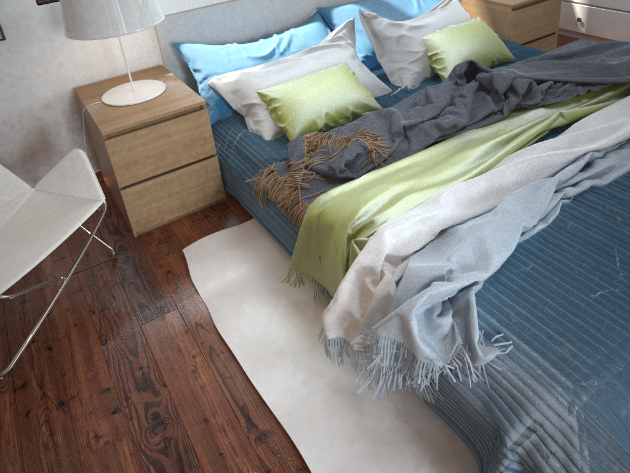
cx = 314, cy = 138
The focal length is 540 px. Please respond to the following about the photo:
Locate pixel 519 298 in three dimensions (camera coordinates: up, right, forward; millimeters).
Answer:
(-416, 535, 1403)

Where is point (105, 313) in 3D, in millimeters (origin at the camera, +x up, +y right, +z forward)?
(-623, -750, 1921)

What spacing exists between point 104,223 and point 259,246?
2.57 ft

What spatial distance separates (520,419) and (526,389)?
0.06m

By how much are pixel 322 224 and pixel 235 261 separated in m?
0.51

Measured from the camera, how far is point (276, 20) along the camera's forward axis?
294cm

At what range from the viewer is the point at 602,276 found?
4.72 feet

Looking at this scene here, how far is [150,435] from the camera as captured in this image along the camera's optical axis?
1486 mm

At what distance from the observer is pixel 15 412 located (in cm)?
159

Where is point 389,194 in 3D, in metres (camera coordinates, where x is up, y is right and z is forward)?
(-0.18, 0.24, 1.71)

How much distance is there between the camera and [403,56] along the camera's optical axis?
107 inches

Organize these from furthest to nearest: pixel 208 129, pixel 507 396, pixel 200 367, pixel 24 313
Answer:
pixel 208 129 → pixel 24 313 → pixel 200 367 → pixel 507 396

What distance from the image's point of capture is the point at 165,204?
231 centimetres

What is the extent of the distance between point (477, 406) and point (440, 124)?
1049 mm

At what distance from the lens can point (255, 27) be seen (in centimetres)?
289

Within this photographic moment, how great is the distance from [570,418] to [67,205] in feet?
5.64

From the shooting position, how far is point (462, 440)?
133cm

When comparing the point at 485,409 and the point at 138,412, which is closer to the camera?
the point at 485,409

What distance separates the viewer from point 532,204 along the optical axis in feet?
5.43

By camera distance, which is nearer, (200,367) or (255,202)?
(200,367)

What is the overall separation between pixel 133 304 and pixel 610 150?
1.81m

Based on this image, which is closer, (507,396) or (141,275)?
(507,396)

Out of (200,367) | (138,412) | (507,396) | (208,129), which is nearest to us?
(507,396)
